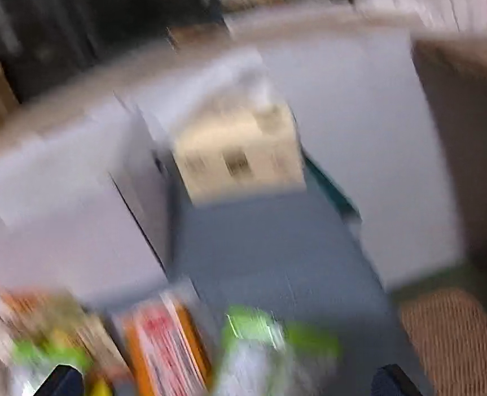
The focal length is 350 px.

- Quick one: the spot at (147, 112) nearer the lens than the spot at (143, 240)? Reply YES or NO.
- NO
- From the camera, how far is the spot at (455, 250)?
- 0.77 m
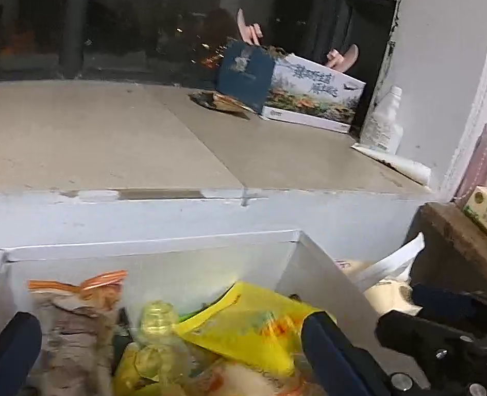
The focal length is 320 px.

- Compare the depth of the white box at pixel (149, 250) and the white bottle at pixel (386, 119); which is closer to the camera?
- the white box
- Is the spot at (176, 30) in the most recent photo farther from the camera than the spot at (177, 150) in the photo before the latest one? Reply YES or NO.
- YES
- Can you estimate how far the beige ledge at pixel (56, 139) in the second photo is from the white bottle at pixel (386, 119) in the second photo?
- 0.71 m
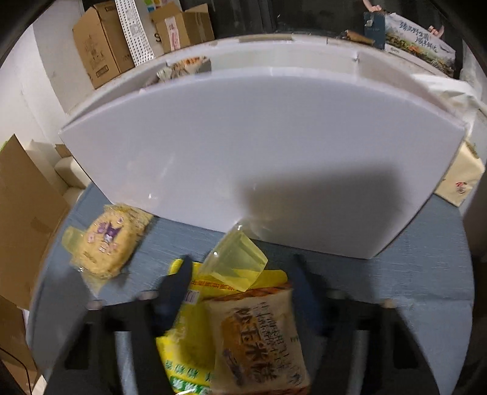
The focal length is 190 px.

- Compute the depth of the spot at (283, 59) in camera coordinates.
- 0.17 m
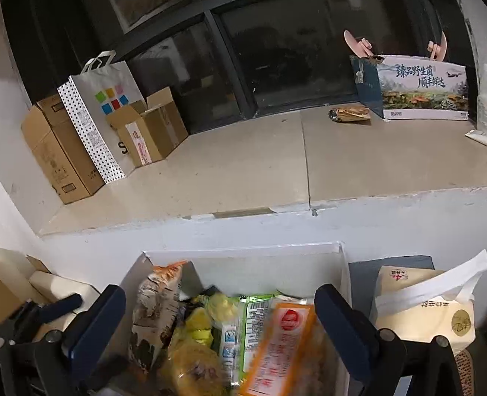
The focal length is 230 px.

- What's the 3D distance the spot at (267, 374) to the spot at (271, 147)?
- 0.42 m
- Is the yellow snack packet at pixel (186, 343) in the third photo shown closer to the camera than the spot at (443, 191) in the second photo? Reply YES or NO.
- YES
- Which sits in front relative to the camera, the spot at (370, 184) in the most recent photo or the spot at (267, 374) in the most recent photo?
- the spot at (267, 374) in the most recent photo
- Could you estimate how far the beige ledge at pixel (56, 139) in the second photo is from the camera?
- 0.34 m
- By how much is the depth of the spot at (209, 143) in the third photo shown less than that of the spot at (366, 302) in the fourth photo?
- 0.19 m
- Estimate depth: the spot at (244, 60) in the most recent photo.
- 0.68 m
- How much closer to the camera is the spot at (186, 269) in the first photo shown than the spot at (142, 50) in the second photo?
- 0.40 m
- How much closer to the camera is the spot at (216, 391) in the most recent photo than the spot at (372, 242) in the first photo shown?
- 0.53 m
